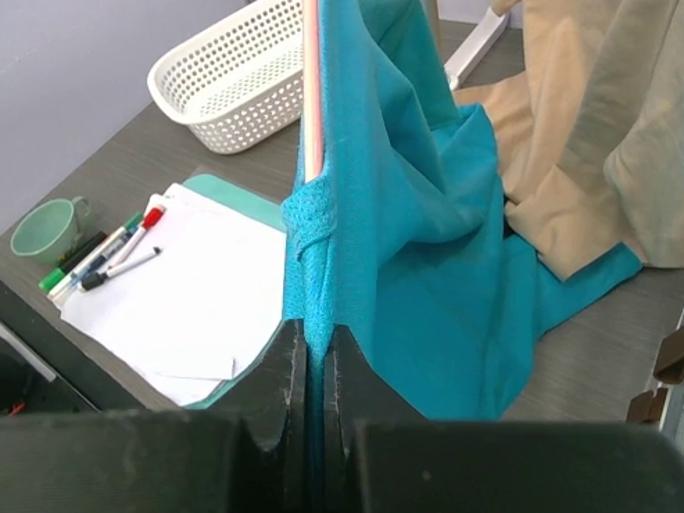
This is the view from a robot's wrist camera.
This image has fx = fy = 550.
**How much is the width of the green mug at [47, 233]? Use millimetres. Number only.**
108

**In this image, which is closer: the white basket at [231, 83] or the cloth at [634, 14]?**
cloth

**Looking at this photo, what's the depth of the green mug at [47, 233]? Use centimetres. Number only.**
72.5

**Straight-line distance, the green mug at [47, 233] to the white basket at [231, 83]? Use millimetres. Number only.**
373

